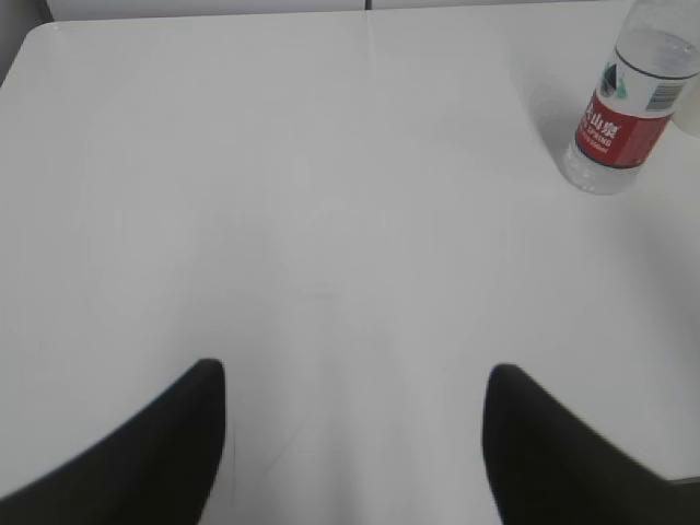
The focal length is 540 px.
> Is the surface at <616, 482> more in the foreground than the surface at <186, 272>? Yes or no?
yes
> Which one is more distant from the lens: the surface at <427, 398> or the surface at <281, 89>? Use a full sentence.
Of the surface at <427, 398> and the surface at <281, 89>, the more distant from the viewpoint is the surface at <281, 89>.
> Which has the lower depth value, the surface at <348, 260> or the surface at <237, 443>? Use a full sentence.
Comparing how far the surface at <348, 260> and the surface at <237, 443> are from the camera, the nearer is the surface at <237, 443>.
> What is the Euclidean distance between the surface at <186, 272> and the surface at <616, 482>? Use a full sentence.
From the surface at <186, 272> to the surface at <616, 482> it is 36.3 centimetres.
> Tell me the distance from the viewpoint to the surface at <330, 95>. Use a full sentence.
Looking through the camera, the surface at <330, 95> is about 56.1 centimetres away.
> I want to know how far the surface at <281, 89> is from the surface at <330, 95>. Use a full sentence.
Taking depth into account, the surface at <281, 89> and the surface at <330, 95> are 5.2 centimetres apart.
